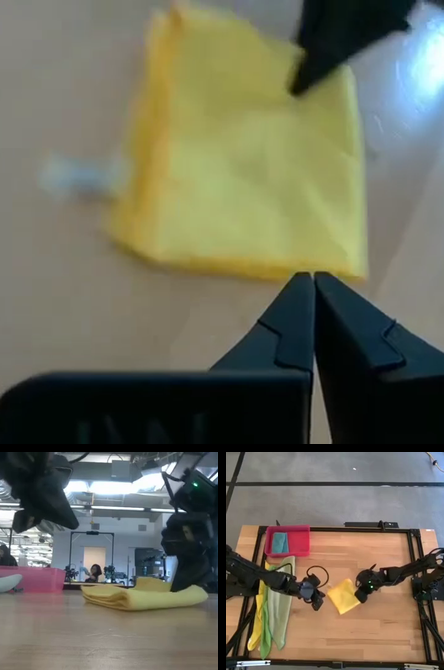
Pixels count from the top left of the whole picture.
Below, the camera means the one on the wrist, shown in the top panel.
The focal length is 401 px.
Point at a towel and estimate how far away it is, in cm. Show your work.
Location: (243, 160)
Edges: (129, 130), (363, 157)
Size in pixels = √((363 − 129)² + (157 − 130)²) = 236 px
Actual size ≈ 15.7 cm
Depth = focal length × actual size ÷ size in pixels = 401 × 15.7 ÷ 236 = 26.7 cm
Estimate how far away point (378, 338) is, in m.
0.07
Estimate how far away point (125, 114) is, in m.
0.22
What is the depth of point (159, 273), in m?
0.21
